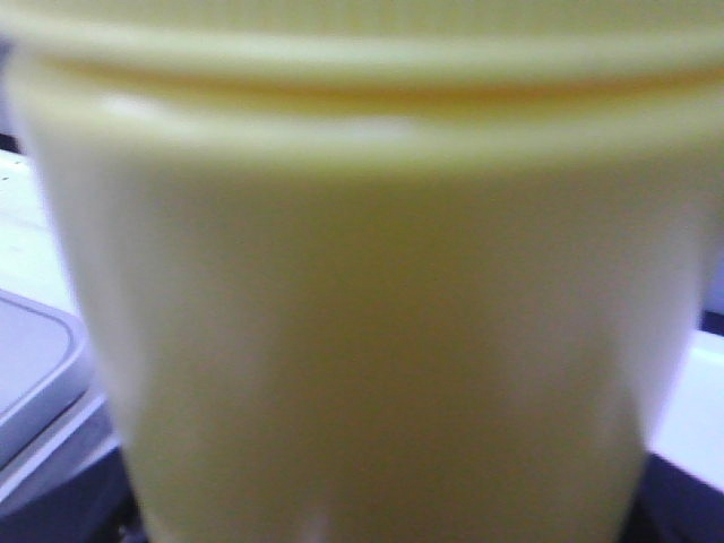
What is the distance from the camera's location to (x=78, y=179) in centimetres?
17.8

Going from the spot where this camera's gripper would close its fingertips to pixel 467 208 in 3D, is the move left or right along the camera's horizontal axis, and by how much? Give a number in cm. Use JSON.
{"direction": "right", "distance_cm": 1.7}

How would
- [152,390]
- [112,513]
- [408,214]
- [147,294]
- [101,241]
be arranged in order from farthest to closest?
1. [101,241]
2. [147,294]
3. [152,390]
4. [408,214]
5. [112,513]

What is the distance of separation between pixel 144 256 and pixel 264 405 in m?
0.076

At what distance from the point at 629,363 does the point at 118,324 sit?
12.9 cm

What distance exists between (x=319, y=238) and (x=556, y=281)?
0.078 meters

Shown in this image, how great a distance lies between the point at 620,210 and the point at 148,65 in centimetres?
16.2

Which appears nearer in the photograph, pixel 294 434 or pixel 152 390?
pixel 294 434

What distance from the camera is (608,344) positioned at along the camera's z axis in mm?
141

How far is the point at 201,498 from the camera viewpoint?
6.8cm

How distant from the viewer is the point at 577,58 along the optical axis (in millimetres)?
193

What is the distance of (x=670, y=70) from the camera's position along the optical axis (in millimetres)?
224

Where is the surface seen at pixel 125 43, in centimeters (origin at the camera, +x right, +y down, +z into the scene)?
(-8.4, -7.7, 20.3)

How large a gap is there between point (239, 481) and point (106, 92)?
0.561ft

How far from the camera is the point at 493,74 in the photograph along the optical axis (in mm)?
162

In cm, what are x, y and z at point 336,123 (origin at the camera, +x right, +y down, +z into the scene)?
(-0.4, -2.7, 11.0)

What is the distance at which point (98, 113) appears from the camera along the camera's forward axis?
19.4cm

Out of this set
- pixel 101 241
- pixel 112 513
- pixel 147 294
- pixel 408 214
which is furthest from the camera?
pixel 101 241

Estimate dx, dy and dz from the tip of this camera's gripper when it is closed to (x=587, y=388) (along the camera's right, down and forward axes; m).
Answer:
(0.049, -0.002, 0.012)

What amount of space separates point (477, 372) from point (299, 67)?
104 mm

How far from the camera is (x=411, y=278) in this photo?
0.082 m

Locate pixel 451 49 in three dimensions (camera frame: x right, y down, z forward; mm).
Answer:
(29, -66, 177)

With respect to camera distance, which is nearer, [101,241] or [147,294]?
[147,294]

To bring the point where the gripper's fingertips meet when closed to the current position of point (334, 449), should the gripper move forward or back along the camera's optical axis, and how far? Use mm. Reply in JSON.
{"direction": "back", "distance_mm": 43}

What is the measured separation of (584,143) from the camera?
0.170 meters

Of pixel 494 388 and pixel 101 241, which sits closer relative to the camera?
pixel 494 388

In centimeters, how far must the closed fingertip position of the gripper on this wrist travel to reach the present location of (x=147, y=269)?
6.3
